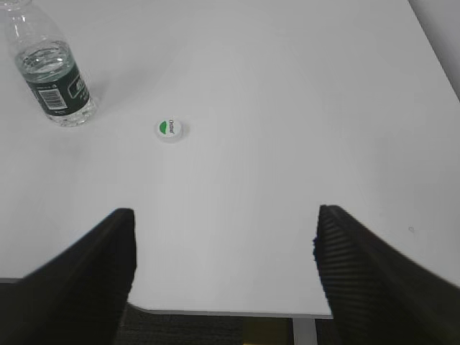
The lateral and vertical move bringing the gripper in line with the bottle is 7.3 in to the left and 0.9 in up.
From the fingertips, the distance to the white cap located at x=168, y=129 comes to 12.8 in.
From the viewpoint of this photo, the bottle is 14.2 in away.
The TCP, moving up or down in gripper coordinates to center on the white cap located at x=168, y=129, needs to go 2.8 in down.
